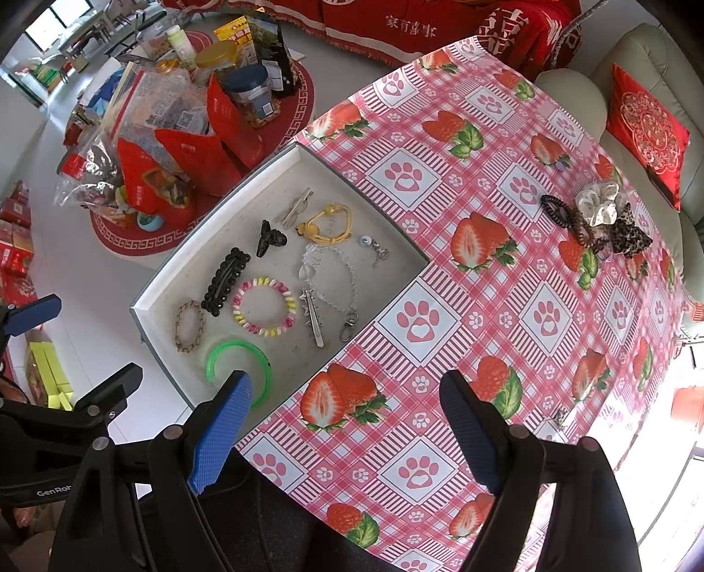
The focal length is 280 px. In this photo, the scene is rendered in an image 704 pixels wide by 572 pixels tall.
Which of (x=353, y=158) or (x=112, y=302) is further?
(x=112, y=302)

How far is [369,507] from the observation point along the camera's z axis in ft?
0.821

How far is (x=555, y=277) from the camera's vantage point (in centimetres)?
29.6

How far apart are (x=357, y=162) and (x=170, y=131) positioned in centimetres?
33.6

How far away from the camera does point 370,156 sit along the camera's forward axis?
32.9 cm

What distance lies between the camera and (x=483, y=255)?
0.991 ft

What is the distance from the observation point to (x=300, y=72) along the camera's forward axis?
60.7 cm

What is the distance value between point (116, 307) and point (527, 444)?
1.292m

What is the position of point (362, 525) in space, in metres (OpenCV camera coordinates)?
(0.015, 0.285, 0.244)

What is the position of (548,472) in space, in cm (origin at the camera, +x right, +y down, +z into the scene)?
(6.3, 5.7, 5.7)

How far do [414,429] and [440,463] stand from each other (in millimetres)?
57

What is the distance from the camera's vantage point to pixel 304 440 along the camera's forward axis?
269 mm

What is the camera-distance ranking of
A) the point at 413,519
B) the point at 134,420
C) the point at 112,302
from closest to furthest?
the point at 413,519, the point at 134,420, the point at 112,302

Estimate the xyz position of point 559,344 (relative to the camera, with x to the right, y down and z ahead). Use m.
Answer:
(0.266, 0.070, 0.280)

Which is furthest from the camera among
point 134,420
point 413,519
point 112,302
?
point 112,302

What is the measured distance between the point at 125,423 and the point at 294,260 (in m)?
1.135

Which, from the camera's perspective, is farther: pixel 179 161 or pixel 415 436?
pixel 179 161

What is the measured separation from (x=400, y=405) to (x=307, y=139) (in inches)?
13.17

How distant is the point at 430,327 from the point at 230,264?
0.230m

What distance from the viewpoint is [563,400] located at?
26.5cm

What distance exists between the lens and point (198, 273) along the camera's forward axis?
297 mm

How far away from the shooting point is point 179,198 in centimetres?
47.3

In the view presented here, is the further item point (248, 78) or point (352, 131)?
point (248, 78)
